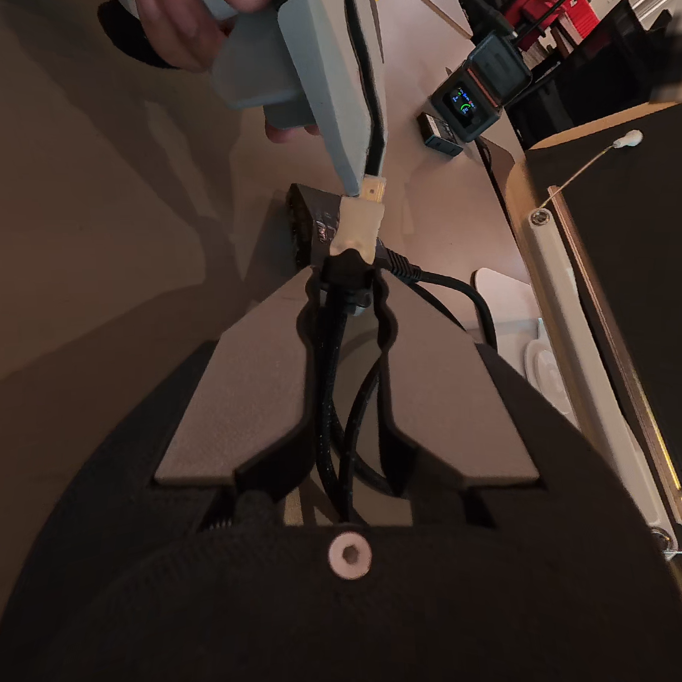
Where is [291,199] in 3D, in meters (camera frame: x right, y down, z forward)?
(-0.031, -0.090, 0.221)

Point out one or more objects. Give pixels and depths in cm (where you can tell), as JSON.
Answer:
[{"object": "pale plug", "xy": [358, 225], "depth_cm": 13.8}, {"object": "small dark switch", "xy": [314, 218], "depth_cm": 20.2}, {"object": "black cable plug", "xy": [344, 270]}]

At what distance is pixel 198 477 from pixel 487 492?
1.96 inches

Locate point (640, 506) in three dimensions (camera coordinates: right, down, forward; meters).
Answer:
(0.153, 0.082, 0.192)

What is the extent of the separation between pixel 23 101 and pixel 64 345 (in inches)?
4.50

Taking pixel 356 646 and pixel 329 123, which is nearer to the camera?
pixel 356 646

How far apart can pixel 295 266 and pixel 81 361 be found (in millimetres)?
117

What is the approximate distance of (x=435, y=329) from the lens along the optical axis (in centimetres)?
9.9

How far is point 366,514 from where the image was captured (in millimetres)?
201

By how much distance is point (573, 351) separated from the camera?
0.709ft

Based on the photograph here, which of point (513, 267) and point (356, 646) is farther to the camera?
point (513, 267)

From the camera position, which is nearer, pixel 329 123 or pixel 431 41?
pixel 329 123

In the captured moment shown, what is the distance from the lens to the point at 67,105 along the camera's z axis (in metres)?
0.166

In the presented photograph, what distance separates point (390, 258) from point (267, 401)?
0.168 metres

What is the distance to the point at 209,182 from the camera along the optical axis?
201mm

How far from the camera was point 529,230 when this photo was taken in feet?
0.801

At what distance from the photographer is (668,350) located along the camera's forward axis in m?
0.211

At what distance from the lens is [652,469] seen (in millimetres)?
205
